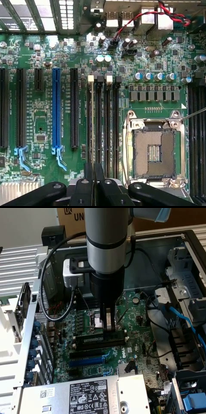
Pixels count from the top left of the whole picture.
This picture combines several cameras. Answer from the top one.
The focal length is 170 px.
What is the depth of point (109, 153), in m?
0.200
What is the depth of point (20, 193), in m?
0.191
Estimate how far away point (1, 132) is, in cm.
19.1
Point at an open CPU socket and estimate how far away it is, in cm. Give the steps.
Pixel: (154, 152)
Opposite edges: (122, 149), (185, 149)
Span in the image = 185 - 122 = 63 px
Physical span: about 7.9 cm
Distance = focal length * physical span / span in the image = 170 * 7.9 / 63 = 21.3 cm
